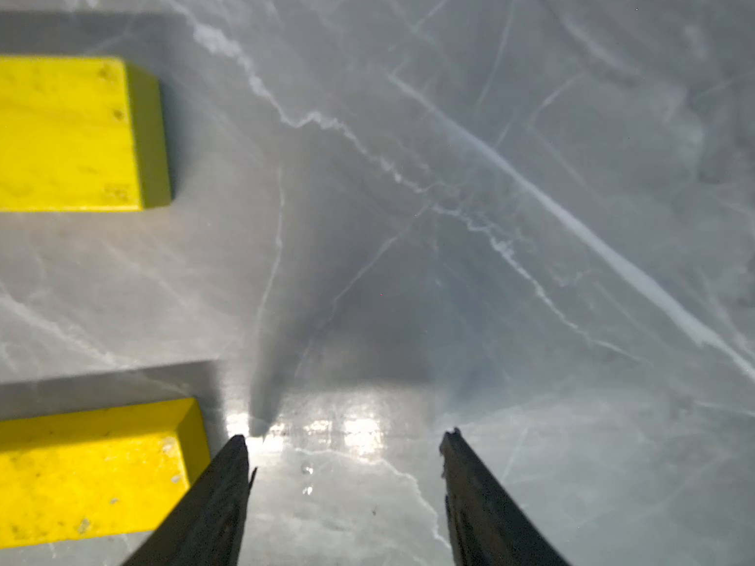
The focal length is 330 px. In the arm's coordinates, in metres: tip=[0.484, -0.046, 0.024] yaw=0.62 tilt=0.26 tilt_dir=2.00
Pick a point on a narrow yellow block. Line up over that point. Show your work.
Narrow yellow block: at (13, 483)
Spot straight below the gripper: (347, 430)
Offset right in the image ≈ -0.092 m
Offset up in the image ≈ -0.005 m
Image right, in the arm's axes = (cos(yaw), sin(yaw)) = (cos(0.62), sin(0.62)) = (0.814, 0.581)
Image up, in the arm's axes = (-sin(yaw), cos(yaw)) = (-0.581, 0.814)
Move = offset right × image right + offset up × image up = -0.092 × (0.814, 0.581) + (-0.005) × (-0.581, 0.814) = (-0.072, -0.058) m
New position = tip + move = (0.484, -0.046) + (-0.072, -0.058) = (0.412, -0.104) m
Distance to move = √((-0.072)² + (-0.058)²) = 0.092 m
Lined up to begin with (within 0.02 m)? 0.092 ≥ 0.02, so no
